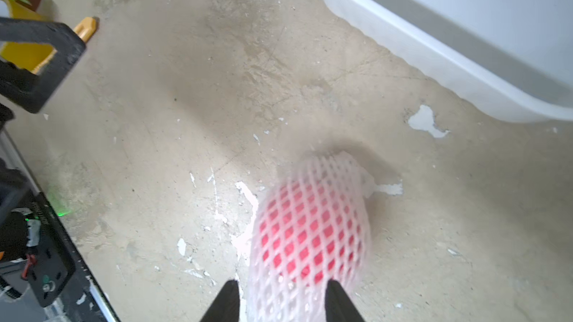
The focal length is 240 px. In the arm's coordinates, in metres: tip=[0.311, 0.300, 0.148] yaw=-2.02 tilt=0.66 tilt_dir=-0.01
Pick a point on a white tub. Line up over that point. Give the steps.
White tub: pixel (506, 18)
Where the gripper would land: (312, 254)
Error right in the image: about 0.143 m
Error up in the image: about 0.166 m
Image right, in the arm's axes = (cos(yaw), sin(yaw)) = (cos(-2.02), sin(-2.02)) = (-0.434, -0.901)
Image up, in the arm's axes = (-sin(yaw), cos(yaw)) = (0.901, -0.434)
Move = error right * image right + error up * image up = 0.143 * (-0.434, -0.901) + 0.166 * (0.901, -0.434) = (0.088, -0.201) m
Goal = tip + move = (0.311, 0.300) + (0.088, -0.201) = (0.399, 0.099) m
Length of the move = sqrt(0.088^2 + (-0.201)^2) = 0.219 m
Lined up to begin with (within 0.02 m)? 0.219 >= 0.02, so no
